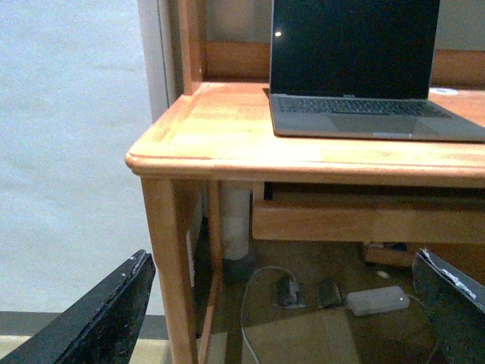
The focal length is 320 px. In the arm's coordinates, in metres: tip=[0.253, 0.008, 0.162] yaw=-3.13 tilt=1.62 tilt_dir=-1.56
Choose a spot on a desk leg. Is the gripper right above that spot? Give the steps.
Desk leg: at (170, 199)
Going straight down, the gripper lands: below the image
Error right in the image ≈ -0.111 m
Error up in the image ≈ 0.269 m
Image right, in the arm's axes = (cos(yaw), sin(yaw)) = (cos(-3.13), sin(-3.13)) = (-1.000, -0.012)
Image up, in the arm's axes = (-sin(yaw), cos(yaw)) = (0.012, -1.000)
Move = error right × image right + error up × image up = -0.111 × (-1.000, -0.012) + 0.269 × (0.012, -1.000) = (0.114, -0.268) m
Target = tip + move = (0.253, 0.008) + (0.114, -0.268) = (0.367, -0.260) m
Length of the move = √(0.114² + (-0.268)²) = 0.291 m
Lined up (within 0.02 m)? 0.291 ≥ 0.02, so no
